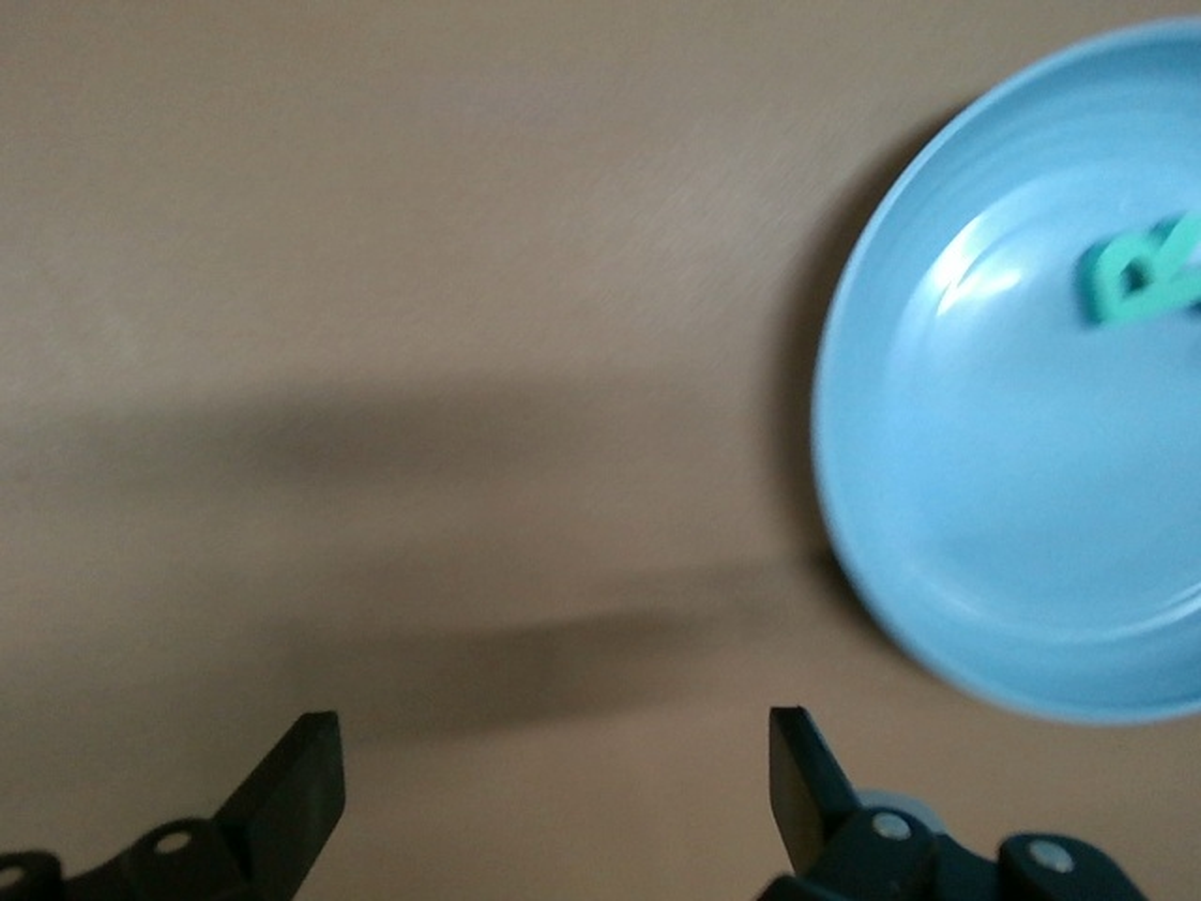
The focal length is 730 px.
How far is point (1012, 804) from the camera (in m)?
0.252
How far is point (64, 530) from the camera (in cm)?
22.4
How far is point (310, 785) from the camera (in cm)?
13.3
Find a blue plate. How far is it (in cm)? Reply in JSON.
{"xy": [1006, 442], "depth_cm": 22.5}
